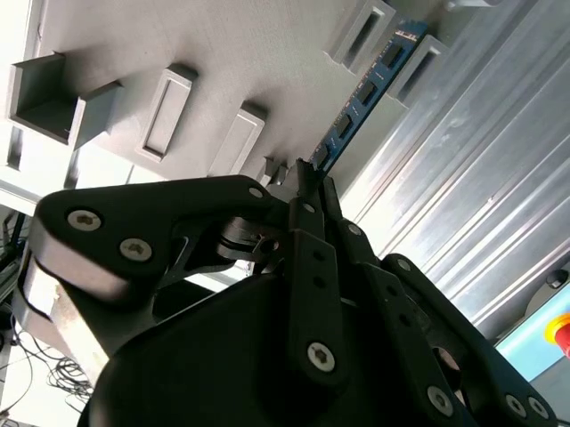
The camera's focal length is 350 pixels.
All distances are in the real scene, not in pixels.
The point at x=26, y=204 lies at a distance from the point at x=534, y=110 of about 0.366m.
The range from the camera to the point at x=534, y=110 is 0.223m.
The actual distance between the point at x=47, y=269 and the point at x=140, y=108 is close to 0.173m.
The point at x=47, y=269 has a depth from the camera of 0.073m.
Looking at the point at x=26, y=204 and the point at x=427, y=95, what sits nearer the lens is the point at x=427, y=95.
